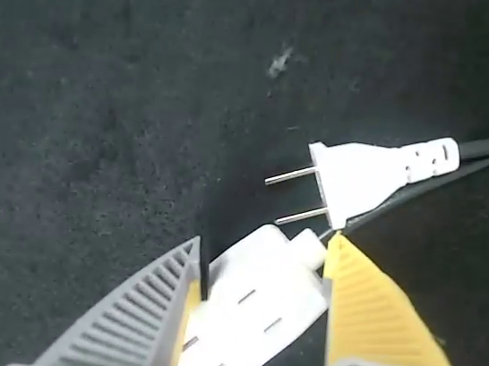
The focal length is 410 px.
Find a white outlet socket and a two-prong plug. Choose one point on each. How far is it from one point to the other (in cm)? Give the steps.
White outlet socket: pixel (250, 327), depth ≈ 11.8 cm
Two-prong plug: pixel (356, 179), depth ≈ 11.1 cm
Gap in the image plane ≈ 5.1 cm
Depth gap = 11.8 - 11.1 = 0.7 cm
Distance = sqrt(gap in the image plane^2 + depth gap^2) = sqrt(5.1^2 + 0.7^2) = 5.1 cm
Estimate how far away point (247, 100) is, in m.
0.119
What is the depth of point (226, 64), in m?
0.116
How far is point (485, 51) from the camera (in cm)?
11.2
